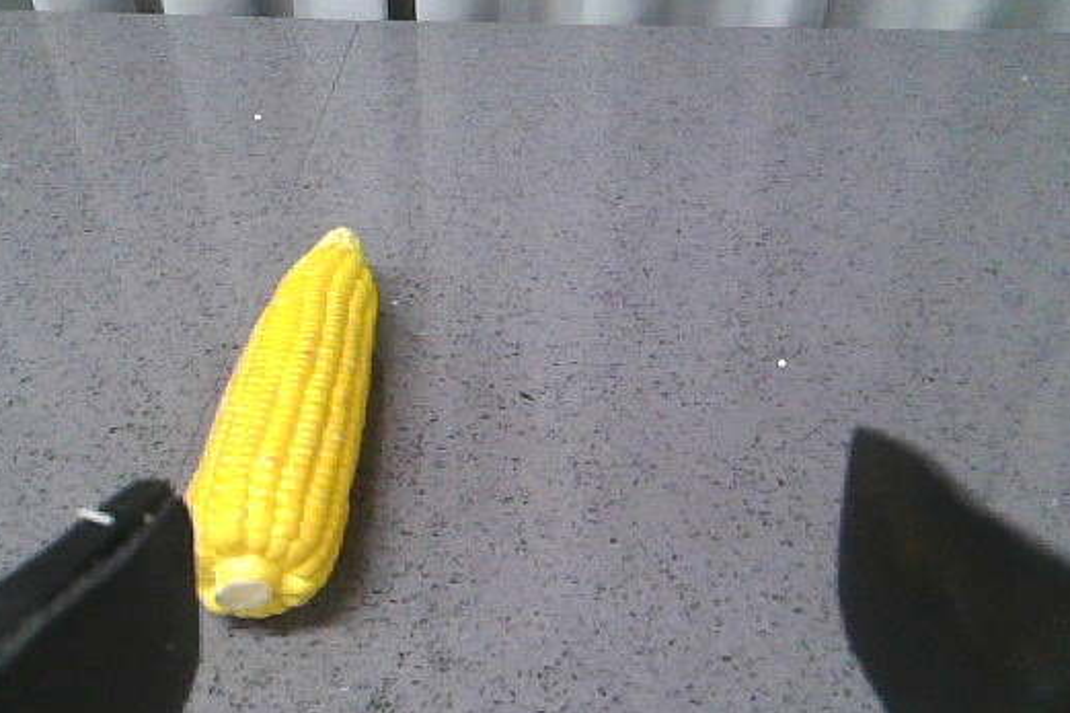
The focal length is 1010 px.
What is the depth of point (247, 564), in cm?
29.1
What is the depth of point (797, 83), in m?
0.61
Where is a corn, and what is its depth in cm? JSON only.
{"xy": [268, 496], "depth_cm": 29.5}
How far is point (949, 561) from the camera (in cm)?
9.2
